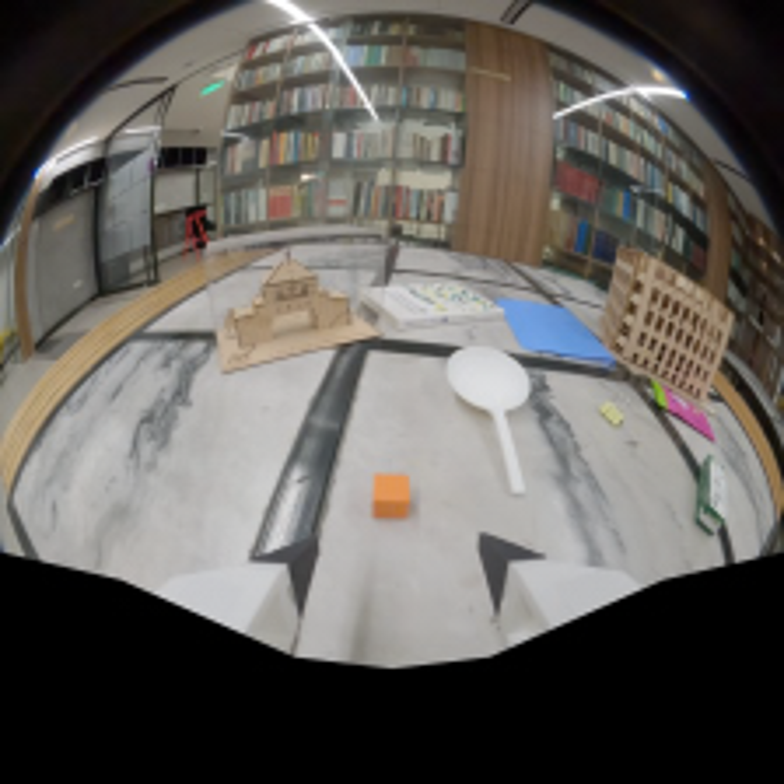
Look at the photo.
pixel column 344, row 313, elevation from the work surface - 3 centimeters.
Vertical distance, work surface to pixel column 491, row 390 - 2 centimeters.
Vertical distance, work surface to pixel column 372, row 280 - 9 centimeters.
